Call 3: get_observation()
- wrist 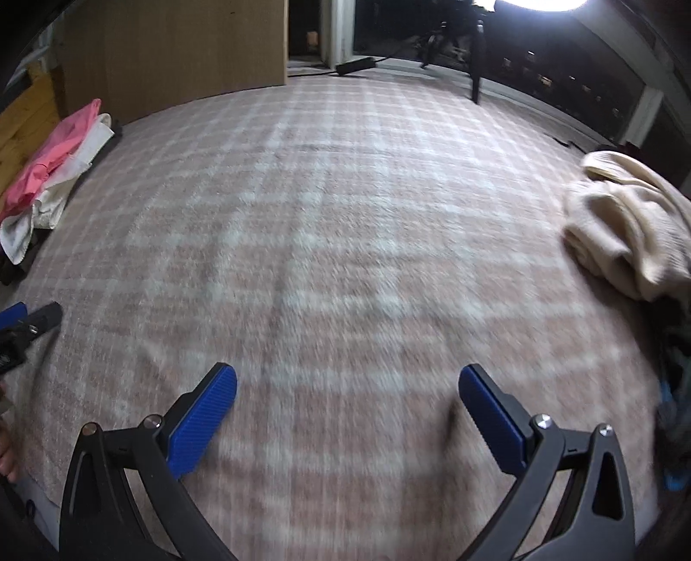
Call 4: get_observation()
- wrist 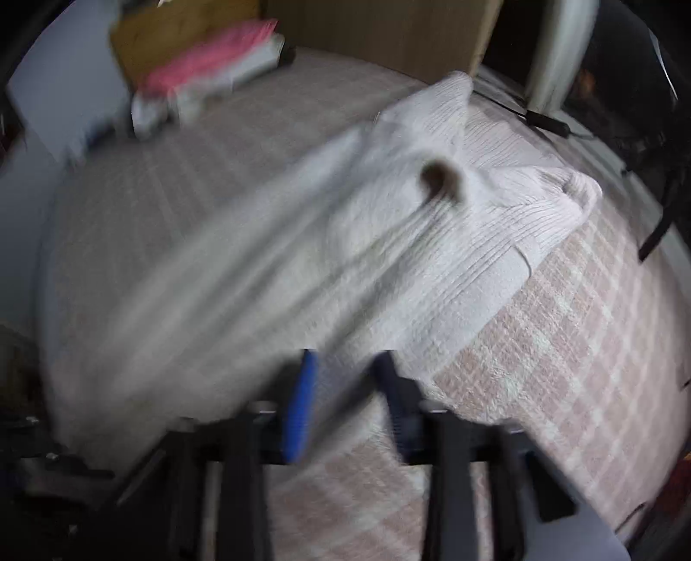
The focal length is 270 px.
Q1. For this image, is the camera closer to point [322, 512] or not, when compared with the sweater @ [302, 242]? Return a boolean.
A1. True

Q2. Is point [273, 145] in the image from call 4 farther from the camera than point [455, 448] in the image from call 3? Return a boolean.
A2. True

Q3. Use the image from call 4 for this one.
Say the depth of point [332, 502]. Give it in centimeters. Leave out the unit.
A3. 10.7

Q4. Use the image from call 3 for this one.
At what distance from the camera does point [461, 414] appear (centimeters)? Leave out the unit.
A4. 9.9

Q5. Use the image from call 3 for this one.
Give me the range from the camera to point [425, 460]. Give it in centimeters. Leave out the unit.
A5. 8.9

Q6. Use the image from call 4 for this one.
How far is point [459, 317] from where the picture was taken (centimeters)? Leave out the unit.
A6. 14.6

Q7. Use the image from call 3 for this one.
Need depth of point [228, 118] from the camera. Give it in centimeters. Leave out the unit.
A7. 24.1

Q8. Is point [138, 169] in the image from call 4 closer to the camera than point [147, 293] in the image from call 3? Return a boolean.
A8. False

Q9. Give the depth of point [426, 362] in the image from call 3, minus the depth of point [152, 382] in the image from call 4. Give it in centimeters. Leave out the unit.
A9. -2.4

